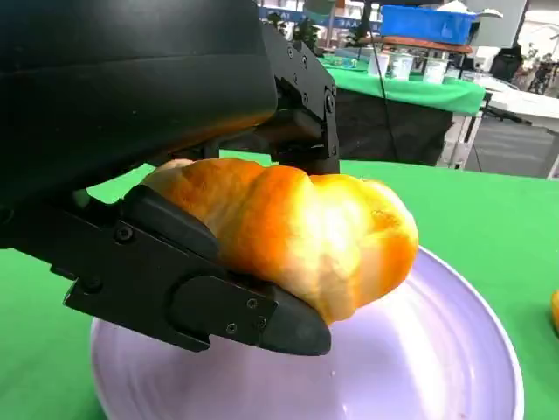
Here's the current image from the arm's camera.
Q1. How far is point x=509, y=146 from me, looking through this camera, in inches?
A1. About 40.5 in from the camera.

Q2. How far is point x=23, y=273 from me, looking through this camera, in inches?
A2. About 8.1 in from the camera.

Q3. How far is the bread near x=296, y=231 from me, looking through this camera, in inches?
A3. About 4.1 in from the camera.

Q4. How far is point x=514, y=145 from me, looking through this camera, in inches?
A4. About 40.5 in from the camera.

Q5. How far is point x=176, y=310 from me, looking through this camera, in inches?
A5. About 3.4 in from the camera.

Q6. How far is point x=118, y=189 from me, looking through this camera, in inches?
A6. About 12.7 in from the camera.

